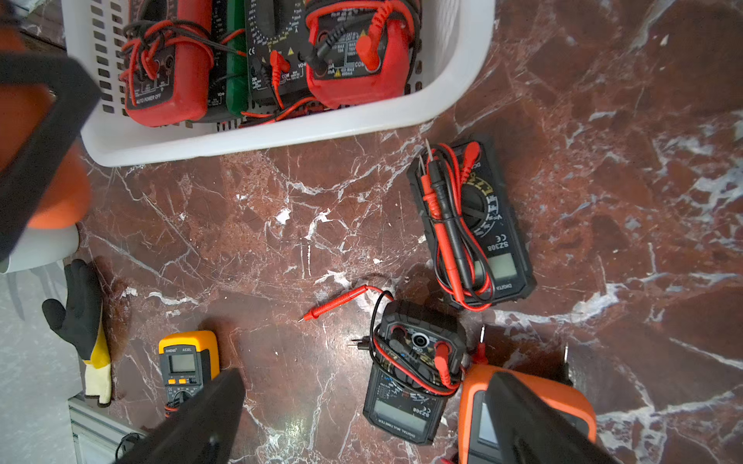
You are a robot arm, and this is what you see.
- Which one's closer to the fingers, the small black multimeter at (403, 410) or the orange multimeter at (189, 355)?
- The small black multimeter.
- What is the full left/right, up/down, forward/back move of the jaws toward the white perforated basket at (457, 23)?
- 1.7 in to the right, 4.5 in up, 3.4 in forward.
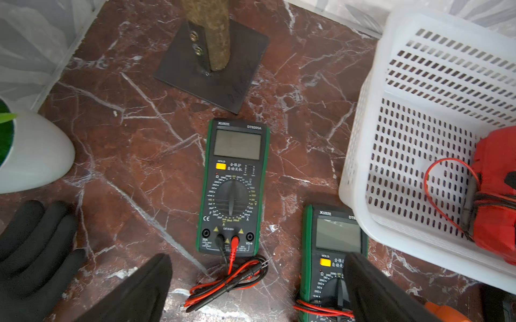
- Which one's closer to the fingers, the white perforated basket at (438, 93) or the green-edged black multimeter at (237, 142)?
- The green-edged black multimeter.
